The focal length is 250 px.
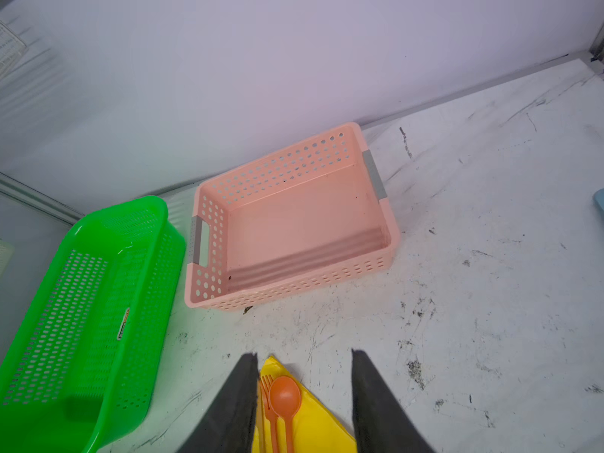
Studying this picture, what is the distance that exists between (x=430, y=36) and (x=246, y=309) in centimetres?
49.3

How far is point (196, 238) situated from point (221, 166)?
0.771ft

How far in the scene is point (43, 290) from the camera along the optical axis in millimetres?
460

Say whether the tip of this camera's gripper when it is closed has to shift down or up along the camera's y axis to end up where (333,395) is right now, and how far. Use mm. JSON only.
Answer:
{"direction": "down", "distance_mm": 146}

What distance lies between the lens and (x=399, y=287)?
1.127 ft

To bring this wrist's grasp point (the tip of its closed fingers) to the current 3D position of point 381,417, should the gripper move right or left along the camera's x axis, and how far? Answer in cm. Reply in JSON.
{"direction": "right", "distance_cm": 2.2}

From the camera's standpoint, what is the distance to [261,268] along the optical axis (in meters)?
0.424

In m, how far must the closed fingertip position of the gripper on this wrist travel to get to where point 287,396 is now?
0.273

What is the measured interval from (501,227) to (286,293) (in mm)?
300

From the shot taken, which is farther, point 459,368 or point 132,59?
point 132,59

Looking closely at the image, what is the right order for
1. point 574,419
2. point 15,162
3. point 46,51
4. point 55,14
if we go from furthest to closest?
point 15,162 > point 46,51 > point 55,14 > point 574,419

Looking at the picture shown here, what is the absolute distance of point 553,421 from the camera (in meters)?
0.246

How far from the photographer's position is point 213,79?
0.419 m

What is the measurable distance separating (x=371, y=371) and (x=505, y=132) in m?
0.454

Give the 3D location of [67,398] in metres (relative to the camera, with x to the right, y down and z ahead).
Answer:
(-0.410, 0.282, 0.446)

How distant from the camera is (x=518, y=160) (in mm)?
360

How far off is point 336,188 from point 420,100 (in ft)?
0.765

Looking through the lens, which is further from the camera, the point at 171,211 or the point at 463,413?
the point at 171,211

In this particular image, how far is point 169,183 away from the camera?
24.38 inches

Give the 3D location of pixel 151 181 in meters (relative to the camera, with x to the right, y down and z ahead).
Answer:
(-0.367, -0.103, 0.613)

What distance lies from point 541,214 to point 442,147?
0.158 m

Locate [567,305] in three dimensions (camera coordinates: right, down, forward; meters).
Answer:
(0.287, 0.079, 0.277)

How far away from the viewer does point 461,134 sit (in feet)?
1.337

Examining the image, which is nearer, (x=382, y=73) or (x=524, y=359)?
(x=524, y=359)

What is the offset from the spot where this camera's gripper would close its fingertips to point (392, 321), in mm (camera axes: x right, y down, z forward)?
(117, 66, 233)

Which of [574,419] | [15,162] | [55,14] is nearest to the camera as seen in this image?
[574,419]

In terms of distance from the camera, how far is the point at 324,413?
30.9 cm
